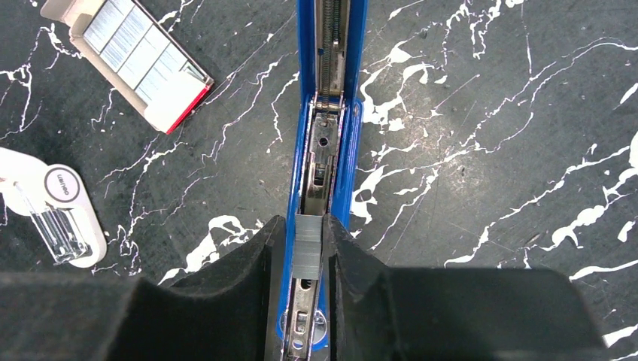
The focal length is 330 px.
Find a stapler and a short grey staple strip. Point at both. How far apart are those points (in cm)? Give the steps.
Stapler: at (342, 150), depth: about 15.0 cm
Short grey staple strip: at (307, 239), depth: about 15.1 cm
Offset in the image plane: about 4.4 cm
Depth offset = 15.1 - 15.0 = 0.1 cm
Total distance = sqrt(offset in the image plane^2 + depth offset^2) = sqrt(4.4^2 + 0.1^2) = 4.4 cm
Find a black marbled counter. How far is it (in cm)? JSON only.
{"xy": [489, 150], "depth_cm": 16.6}
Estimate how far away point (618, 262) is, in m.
0.17
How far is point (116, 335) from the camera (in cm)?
3.7
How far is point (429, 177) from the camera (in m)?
0.17
